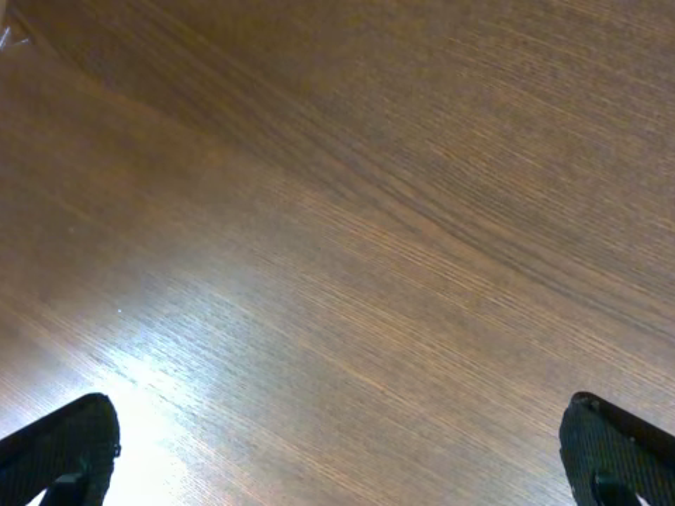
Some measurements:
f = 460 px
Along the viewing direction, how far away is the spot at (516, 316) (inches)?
10.5 inches
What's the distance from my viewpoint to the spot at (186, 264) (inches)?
12.9 inches
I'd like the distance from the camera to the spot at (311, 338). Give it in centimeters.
30.6 centimeters
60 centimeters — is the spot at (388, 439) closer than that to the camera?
yes
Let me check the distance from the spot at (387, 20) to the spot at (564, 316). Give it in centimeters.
20.2 centimeters
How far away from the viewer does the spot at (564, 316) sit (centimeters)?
25.9 centimeters
